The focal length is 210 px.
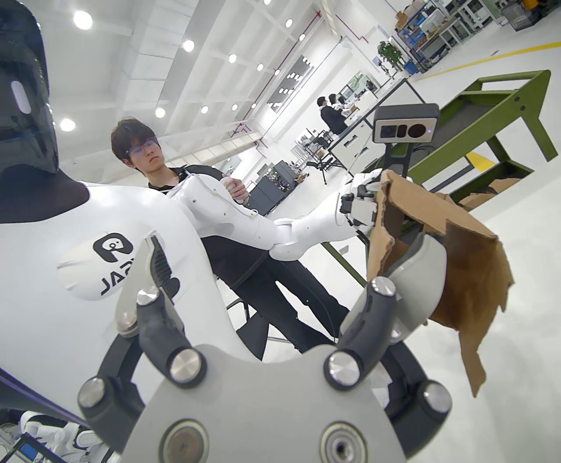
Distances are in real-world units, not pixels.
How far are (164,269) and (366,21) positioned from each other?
23.372ft

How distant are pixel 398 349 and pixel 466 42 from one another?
6.50 m

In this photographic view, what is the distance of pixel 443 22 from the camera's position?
3.76 metres

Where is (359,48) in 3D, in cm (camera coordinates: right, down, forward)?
(232.0, -443.1, 502.9)

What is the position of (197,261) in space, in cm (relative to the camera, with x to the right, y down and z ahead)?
(-10.2, 5.4, 30.1)

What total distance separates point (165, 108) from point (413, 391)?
191.98 inches

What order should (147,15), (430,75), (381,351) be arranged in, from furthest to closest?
1. (430,75)
2. (147,15)
3. (381,351)

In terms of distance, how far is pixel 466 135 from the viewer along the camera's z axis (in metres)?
0.49

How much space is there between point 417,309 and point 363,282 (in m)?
0.84

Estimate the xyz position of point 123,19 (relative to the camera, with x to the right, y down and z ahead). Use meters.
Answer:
(-1.756, -2.505, 2.376)

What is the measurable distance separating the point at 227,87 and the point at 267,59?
1271 mm

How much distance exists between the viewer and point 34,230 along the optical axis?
0.20 m

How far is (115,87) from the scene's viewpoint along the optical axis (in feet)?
9.84

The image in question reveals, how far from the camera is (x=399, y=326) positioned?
0.08 meters

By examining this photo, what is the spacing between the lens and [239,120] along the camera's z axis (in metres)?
5.73

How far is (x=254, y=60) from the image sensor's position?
4957mm

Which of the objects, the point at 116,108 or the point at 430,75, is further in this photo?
the point at 430,75

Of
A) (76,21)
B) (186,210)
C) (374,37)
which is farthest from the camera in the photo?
(374,37)

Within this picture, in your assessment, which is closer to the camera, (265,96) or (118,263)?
(118,263)

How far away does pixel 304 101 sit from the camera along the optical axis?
5.50 metres

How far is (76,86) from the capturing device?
2.54m

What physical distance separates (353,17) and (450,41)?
7.584ft

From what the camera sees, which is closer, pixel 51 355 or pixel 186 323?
pixel 51 355
